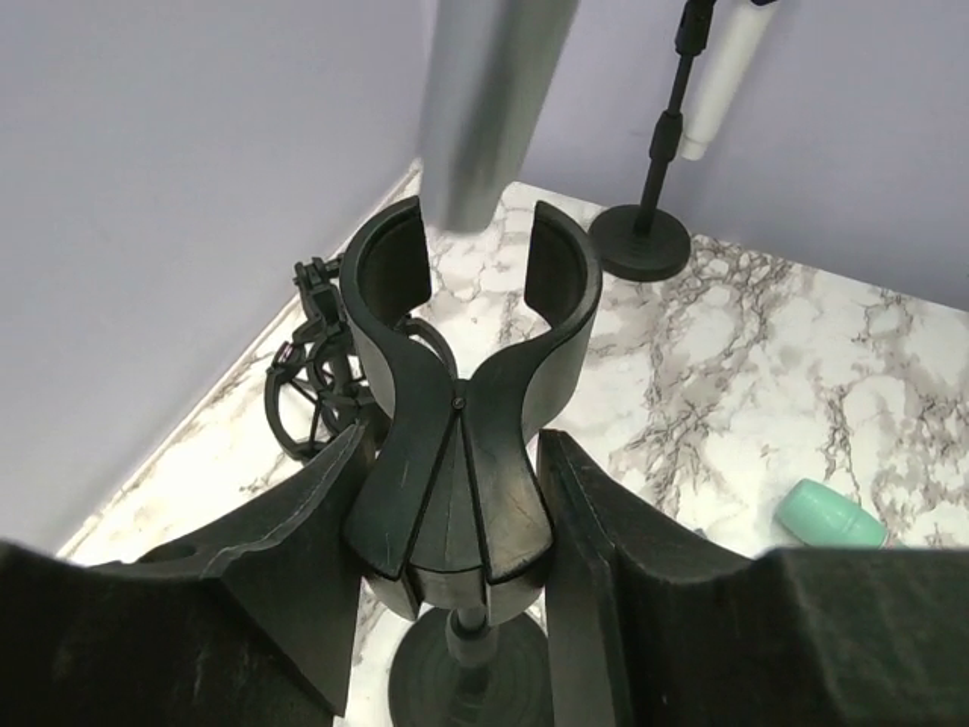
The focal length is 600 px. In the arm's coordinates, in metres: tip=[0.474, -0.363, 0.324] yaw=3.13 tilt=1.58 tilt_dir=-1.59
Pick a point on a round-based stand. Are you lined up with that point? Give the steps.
Round-based stand: pixel (506, 692)
Where the gripper would land, going straight down: (463, 445)
Gap right in the picture: about 0.014 m
Gap up in the picture: about 0.002 m
Picture right, in the arm's axes = (cos(yaw), sin(yaw)) = (cos(3.13), sin(3.13)) = (-1.000, 0.012)
Picture up, in the arm's axes = (-sin(yaw), cos(yaw)) = (-0.012, -1.000)
Move = gap right * picture right + gap up * picture up = 0.014 * (-1.000, 0.012) + 0.002 * (-0.012, -1.000) = (-0.014, -0.002) m
Goal = tip + move = (0.474, -0.363) + (-0.014, -0.002) = (0.460, -0.365) m
Distance to move = sqrt((-0.014)^2 + (-0.002)^2) = 0.014 m
Lined up (within 0.02 m)? 0.014 < 0.02, so yes
